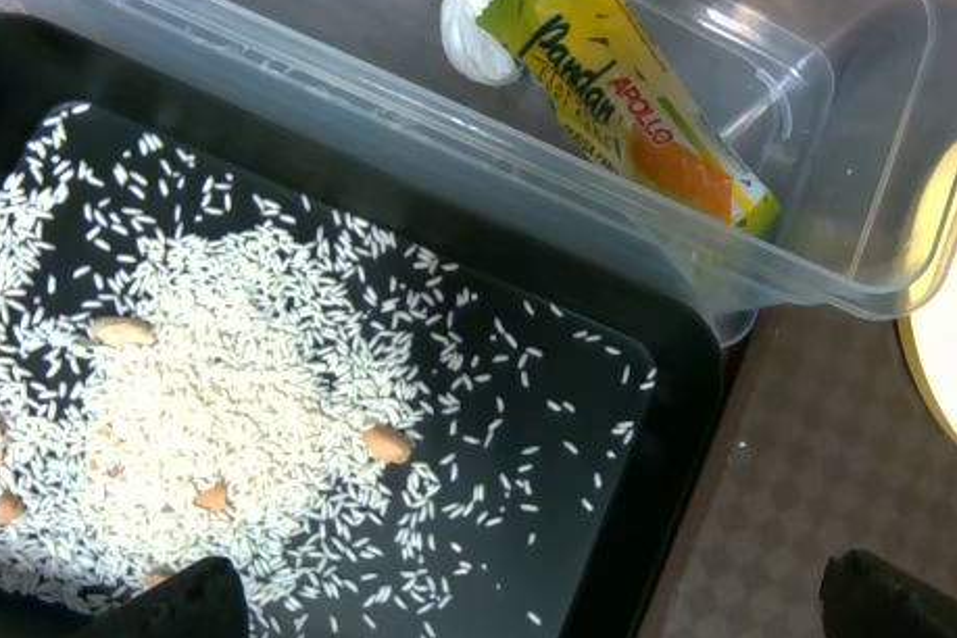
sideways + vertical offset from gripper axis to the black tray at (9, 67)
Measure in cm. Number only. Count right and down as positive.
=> [-17.1, -5.9]
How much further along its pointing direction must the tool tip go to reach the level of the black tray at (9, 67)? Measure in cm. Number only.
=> 16.8
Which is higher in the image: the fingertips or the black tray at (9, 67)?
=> the black tray at (9, 67)
